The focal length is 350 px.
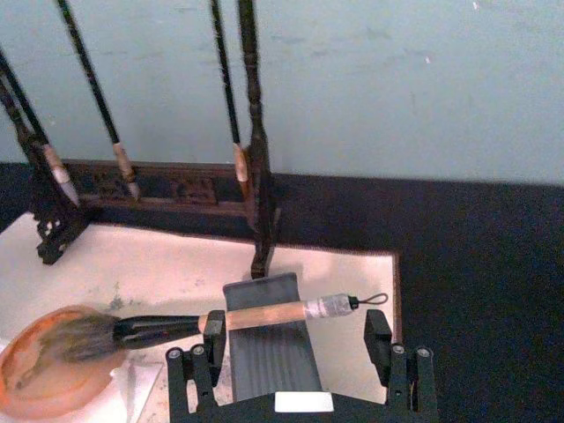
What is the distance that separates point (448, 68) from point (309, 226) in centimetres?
23.7

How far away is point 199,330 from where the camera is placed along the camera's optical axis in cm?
26.1

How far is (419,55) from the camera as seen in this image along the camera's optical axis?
1.256ft

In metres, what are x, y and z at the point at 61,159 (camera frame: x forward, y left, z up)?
(0.370, 0.235, 0.056)

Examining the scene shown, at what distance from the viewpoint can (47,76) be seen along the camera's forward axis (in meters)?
0.497

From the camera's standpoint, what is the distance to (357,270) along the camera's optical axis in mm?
350

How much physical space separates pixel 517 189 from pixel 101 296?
0.499 metres

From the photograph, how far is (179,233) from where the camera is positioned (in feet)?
1.380

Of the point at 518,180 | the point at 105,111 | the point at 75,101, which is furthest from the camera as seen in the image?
the point at 75,101

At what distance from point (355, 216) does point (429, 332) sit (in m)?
0.164

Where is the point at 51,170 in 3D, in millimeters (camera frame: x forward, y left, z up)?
(371, 246, 45)

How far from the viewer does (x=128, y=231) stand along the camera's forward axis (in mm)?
434

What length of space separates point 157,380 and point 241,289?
0.326 ft

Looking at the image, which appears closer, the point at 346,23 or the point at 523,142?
the point at 346,23

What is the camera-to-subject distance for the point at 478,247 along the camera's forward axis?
1.189ft

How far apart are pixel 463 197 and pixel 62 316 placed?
0.455 m

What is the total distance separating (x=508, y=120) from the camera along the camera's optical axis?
405 mm

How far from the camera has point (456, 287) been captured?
32.7 centimetres

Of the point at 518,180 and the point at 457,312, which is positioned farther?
the point at 518,180

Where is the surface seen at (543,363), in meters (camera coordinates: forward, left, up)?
(0.265, -0.203, -0.117)

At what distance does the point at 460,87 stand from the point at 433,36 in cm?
6.7

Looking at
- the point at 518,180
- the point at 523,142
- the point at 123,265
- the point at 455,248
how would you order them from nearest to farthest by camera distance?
the point at 455,248
the point at 123,265
the point at 523,142
the point at 518,180

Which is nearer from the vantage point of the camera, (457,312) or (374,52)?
(457,312)
